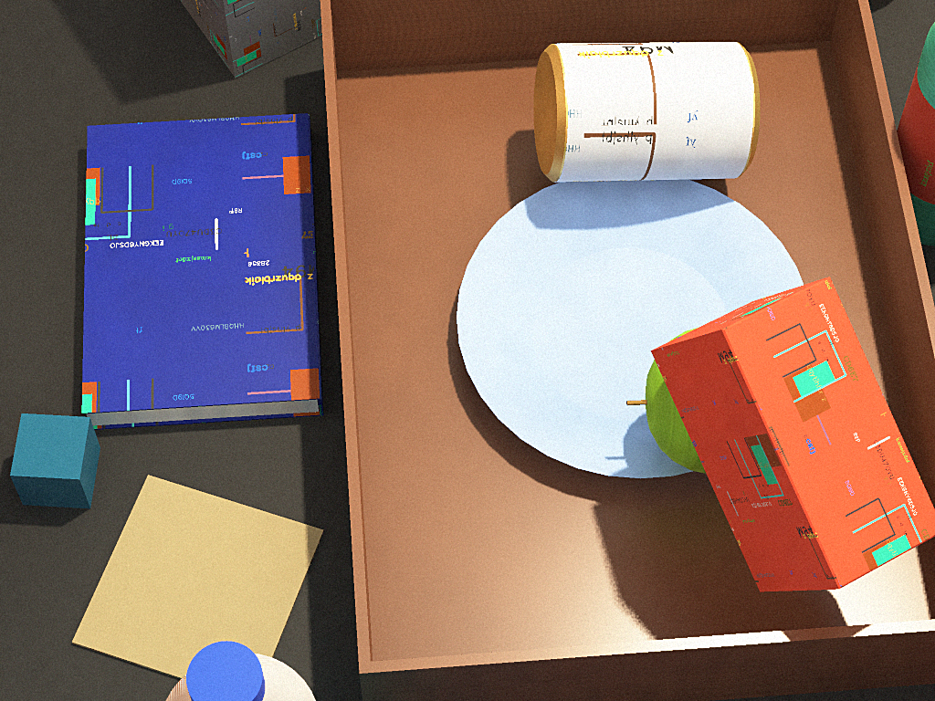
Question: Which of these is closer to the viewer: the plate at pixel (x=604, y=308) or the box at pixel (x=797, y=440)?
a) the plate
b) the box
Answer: b

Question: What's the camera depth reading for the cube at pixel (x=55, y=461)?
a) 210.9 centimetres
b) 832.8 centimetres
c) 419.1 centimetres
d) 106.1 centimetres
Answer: d

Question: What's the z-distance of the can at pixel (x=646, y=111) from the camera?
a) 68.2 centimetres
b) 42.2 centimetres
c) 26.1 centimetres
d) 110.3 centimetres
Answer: d

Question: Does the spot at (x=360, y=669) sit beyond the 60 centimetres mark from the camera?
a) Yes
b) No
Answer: a

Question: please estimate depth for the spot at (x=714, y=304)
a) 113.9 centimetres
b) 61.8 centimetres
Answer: a

